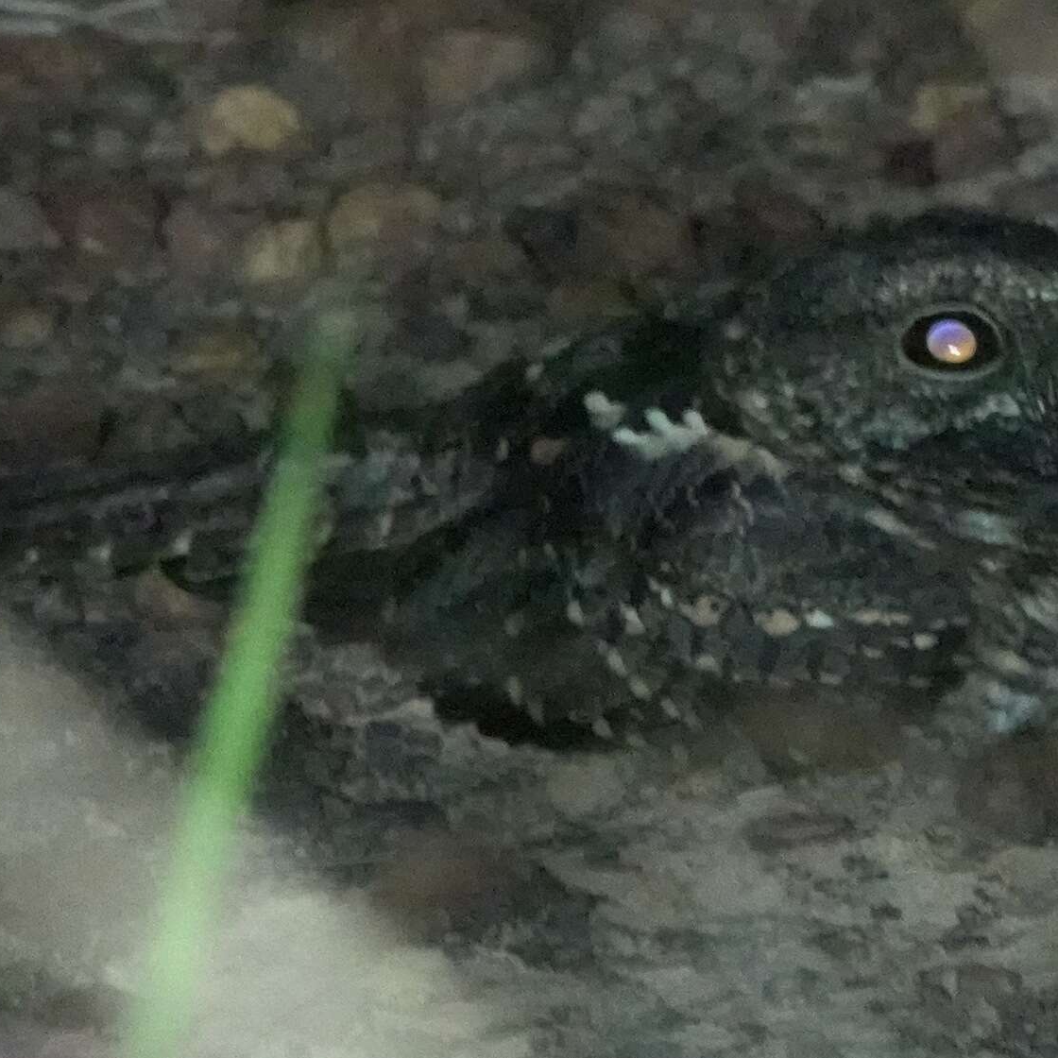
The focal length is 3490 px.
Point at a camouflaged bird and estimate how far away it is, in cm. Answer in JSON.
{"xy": [736, 493], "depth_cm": 52.0}
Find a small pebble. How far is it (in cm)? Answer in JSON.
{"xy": [817, 733], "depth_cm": 54.1}
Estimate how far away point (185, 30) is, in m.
0.539
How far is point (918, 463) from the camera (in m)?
0.518
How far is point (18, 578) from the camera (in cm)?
53.6
